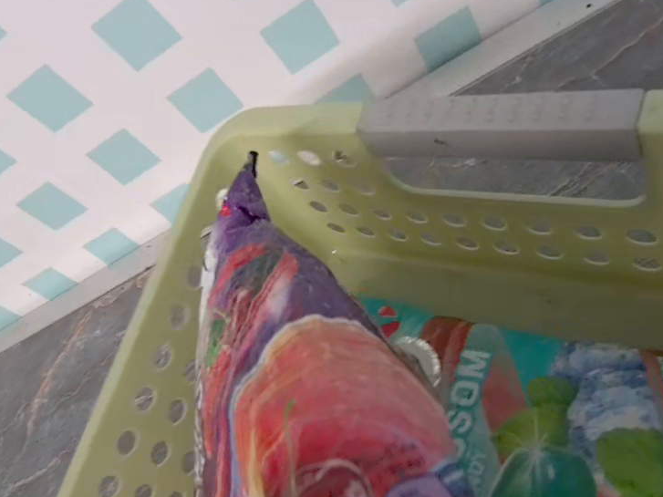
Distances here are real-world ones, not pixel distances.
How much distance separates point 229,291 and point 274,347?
0.116 ft

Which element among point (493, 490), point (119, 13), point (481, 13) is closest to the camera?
point (493, 490)

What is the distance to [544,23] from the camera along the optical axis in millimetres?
311

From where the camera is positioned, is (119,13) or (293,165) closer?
(293,165)

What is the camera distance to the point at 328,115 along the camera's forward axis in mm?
208

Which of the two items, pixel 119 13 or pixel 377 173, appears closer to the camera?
pixel 377 173

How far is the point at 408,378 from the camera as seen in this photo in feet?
0.323

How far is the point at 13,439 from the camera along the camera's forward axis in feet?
1.162

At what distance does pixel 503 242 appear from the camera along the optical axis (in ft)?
0.708

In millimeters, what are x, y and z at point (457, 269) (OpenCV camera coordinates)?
(47, 8, 236)

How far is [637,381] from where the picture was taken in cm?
17.6

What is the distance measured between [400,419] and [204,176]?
154 millimetres

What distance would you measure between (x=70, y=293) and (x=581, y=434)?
0.344 meters

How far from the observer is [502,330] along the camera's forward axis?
21.1cm

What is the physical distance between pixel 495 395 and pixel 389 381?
0.111m

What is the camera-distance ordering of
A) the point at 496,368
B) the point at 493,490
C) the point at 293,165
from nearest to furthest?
1. the point at 493,490
2. the point at 496,368
3. the point at 293,165

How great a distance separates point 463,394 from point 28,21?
0.801 ft

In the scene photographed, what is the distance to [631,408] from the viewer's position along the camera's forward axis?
0.172m

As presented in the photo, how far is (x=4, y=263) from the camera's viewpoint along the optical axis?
401 millimetres

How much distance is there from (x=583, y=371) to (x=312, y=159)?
4.32 inches

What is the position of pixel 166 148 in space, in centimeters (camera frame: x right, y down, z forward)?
(-9.6, -5.3, 35.3)

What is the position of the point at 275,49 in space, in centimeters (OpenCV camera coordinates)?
(-2.9, -9.3, 31.8)

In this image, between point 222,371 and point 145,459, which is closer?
point 222,371
